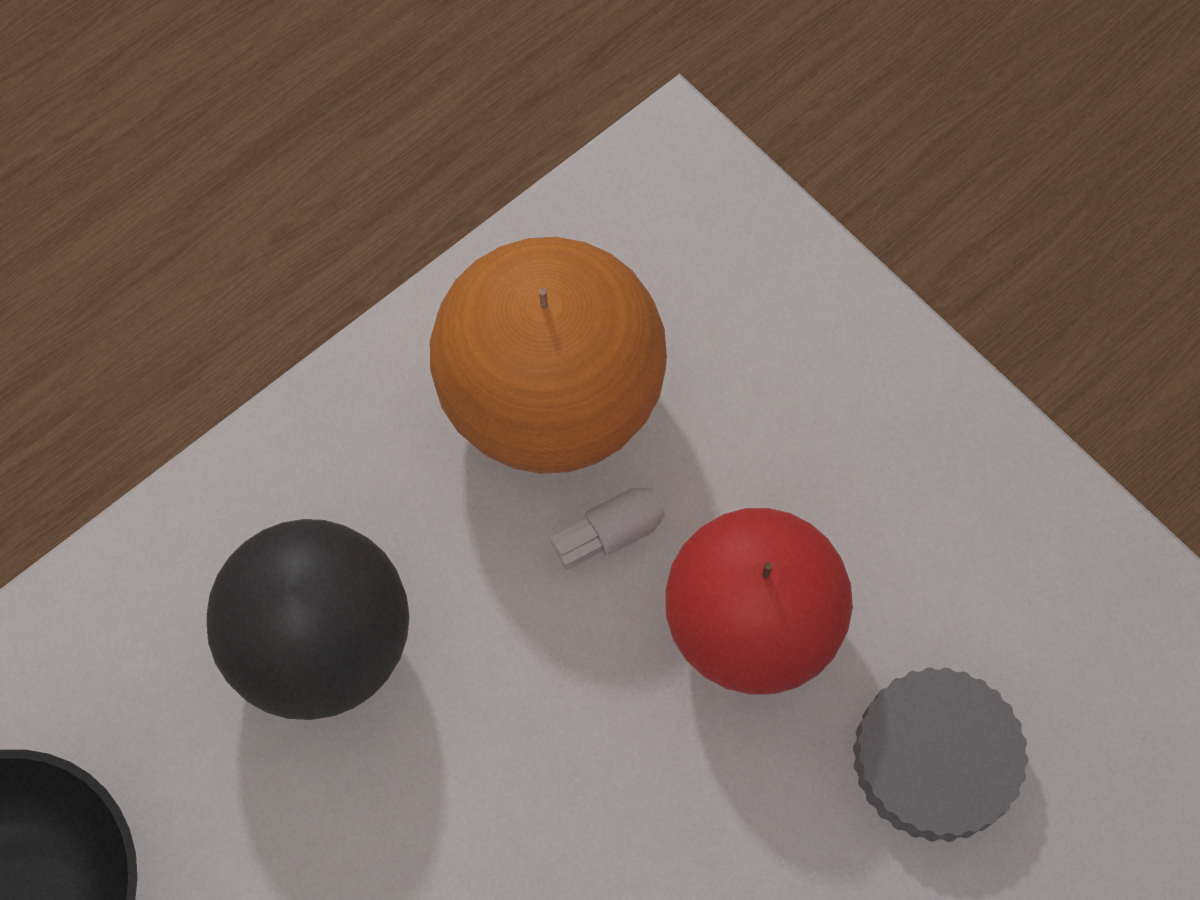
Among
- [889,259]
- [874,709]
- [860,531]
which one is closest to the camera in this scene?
[874,709]

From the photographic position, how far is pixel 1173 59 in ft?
5.071

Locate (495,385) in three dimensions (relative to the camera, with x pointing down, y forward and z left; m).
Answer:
(-0.021, 0.538, 0.035)

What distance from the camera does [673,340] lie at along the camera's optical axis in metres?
0.618

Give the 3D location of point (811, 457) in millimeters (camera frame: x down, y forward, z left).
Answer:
(3, 600, -78)

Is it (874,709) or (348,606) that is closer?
(348,606)

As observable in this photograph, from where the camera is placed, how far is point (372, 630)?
1.709 ft

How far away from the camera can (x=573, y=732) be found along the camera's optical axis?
562mm

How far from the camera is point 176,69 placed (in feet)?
5.086

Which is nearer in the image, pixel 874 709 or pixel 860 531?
pixel 874 709

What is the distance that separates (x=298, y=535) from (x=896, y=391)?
0.754ft

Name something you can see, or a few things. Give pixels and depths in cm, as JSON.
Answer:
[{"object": "plug", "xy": [609, 527], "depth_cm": 57.5}, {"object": "ball", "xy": [307, 619], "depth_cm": 51.1}]

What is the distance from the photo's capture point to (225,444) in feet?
1.979

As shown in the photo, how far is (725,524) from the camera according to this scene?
0.538m

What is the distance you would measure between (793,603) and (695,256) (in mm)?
168

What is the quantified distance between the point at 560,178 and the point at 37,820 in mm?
306

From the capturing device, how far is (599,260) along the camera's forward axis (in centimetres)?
55.4

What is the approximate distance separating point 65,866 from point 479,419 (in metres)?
0.203
